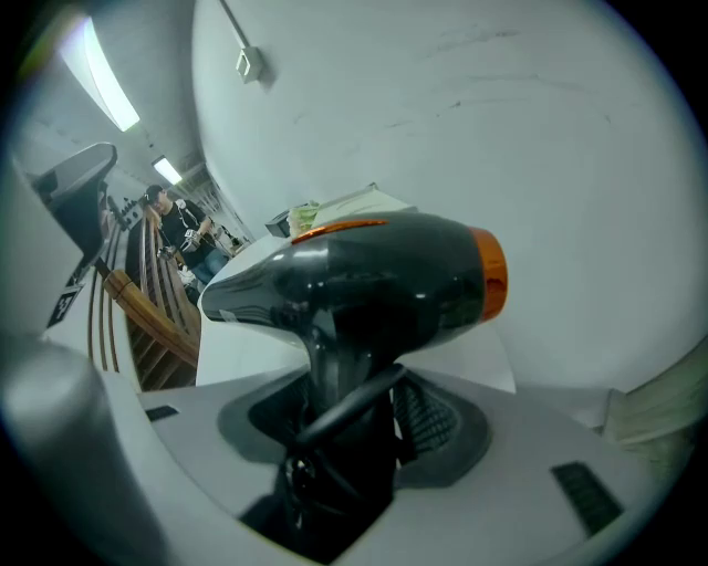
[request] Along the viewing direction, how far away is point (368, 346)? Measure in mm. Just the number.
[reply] 80
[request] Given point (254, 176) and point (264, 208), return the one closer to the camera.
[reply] point (254, 176)
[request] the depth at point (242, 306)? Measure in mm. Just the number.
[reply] 85
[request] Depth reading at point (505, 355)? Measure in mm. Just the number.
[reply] 146
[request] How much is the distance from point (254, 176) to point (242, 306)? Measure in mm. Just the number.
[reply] 1096
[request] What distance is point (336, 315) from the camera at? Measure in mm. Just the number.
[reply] 75
